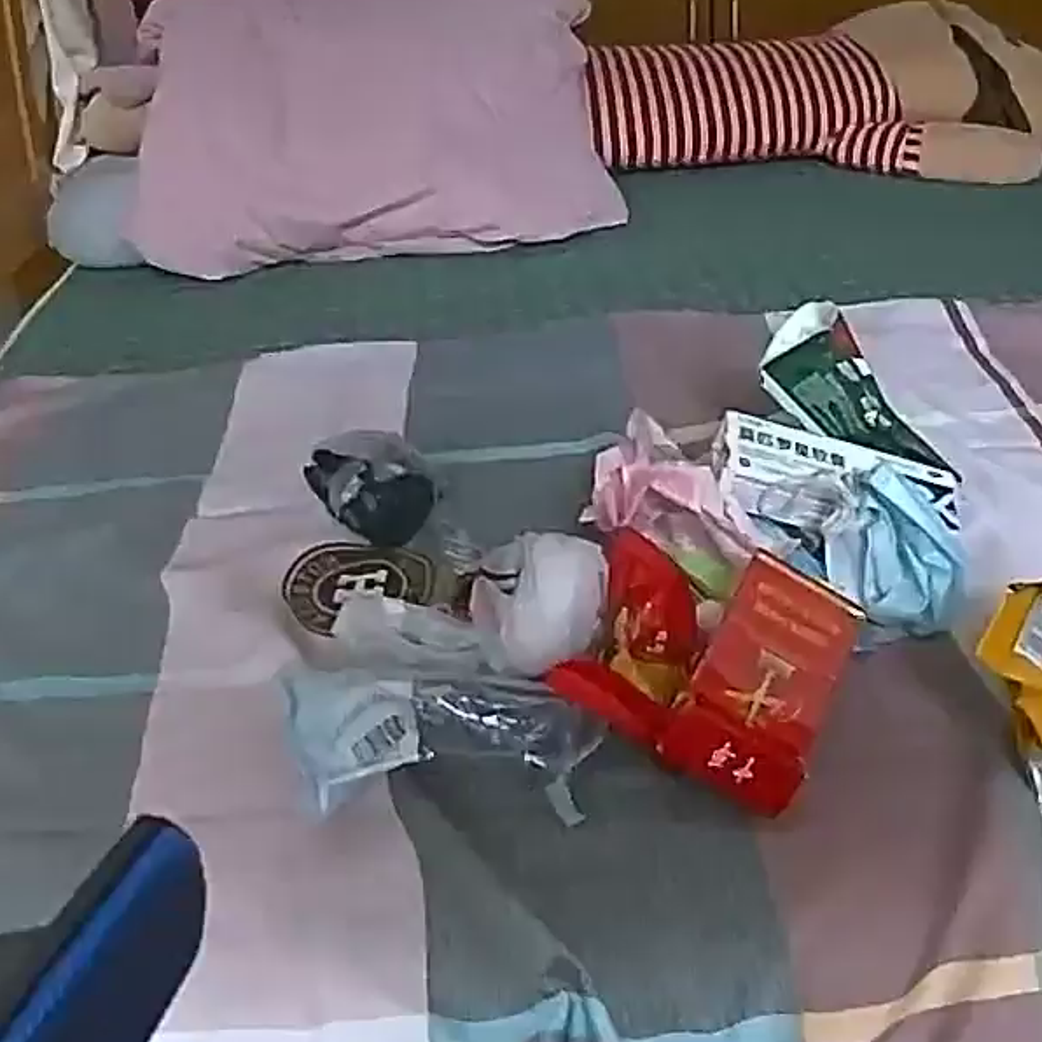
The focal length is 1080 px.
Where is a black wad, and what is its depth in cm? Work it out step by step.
Position in the image: (369, 481)
Endpoints: (329, 439), (423, 533)
Size in the image = √((423 - 329)² + (533 - 439)²) = 133 px
True size ≈ 7.5 cm
Depth = focal length × true size / size in the image = 1080 × 7.5 / 133 = 60.9 cm
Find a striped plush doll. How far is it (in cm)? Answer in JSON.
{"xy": [805, 98], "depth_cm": 121.4}
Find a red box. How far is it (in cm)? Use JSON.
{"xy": [766, 675], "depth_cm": 42.7}
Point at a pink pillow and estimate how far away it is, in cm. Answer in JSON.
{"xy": [369, 137], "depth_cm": 99.9}
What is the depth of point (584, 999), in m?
0.330
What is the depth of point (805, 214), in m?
1.083
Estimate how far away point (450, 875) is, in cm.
38.4
